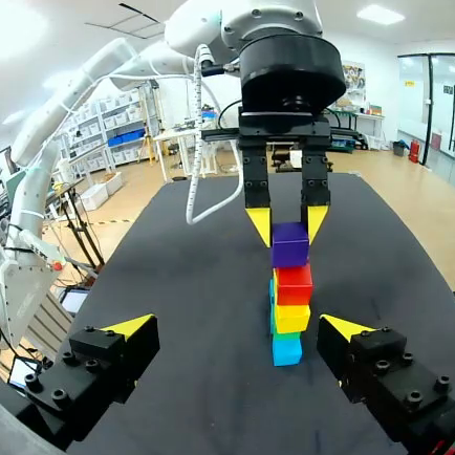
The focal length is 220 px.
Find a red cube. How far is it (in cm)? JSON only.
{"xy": [294, 282], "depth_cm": 19.0}
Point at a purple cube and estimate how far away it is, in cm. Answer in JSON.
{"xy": [288, 237], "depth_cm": 18.6}
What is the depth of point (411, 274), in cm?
31.6
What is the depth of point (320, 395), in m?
0.20
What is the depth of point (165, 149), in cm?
384.6
